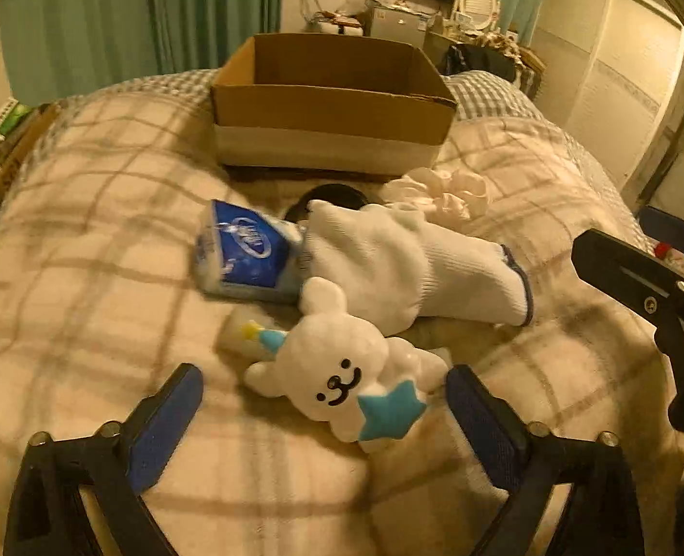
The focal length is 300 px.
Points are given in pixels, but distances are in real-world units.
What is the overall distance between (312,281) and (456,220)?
140 mm

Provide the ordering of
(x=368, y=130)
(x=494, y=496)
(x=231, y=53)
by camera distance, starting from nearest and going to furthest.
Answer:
(x=494, y=496) < (x=368, y=130) < (x=231, y=53)

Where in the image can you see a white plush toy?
[344, 377]

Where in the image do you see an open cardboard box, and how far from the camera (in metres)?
(329,111), 0.220 metres

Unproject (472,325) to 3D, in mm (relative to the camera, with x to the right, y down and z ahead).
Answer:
(77, 27, 161)

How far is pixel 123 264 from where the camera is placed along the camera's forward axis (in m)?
0.12

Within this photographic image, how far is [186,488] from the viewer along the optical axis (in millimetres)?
72

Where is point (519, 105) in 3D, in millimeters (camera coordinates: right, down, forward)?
(300, -285, 369)

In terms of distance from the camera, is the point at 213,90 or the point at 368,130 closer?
the point at 213,90

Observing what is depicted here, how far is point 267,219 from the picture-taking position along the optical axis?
16.7 cm

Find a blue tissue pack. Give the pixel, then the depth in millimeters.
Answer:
(248, 252), 140 millimeters

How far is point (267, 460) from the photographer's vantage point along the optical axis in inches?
3.69

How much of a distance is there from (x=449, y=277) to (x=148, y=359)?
0.473ft

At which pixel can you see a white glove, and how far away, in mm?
(407, 266), 141 mm

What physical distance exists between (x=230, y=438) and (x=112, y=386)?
51 mm

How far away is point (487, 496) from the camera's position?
0.08 meters

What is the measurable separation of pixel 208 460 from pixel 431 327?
13.7cm

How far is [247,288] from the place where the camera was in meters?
0.14

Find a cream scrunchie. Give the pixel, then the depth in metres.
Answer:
(445,189), 0.212 metres

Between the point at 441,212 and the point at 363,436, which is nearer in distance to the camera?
the point at 363,436

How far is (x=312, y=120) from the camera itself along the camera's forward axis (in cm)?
22.6

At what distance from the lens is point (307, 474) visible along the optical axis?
97 mm
